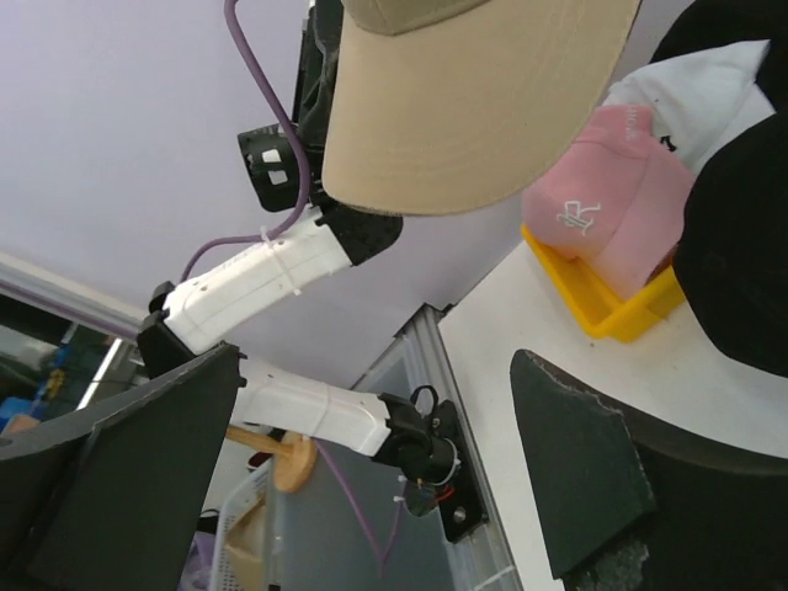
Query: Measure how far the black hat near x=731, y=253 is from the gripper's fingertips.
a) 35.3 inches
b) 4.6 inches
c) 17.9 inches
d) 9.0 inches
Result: d
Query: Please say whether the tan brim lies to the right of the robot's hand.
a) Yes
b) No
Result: a
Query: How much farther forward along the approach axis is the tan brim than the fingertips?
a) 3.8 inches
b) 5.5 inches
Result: a
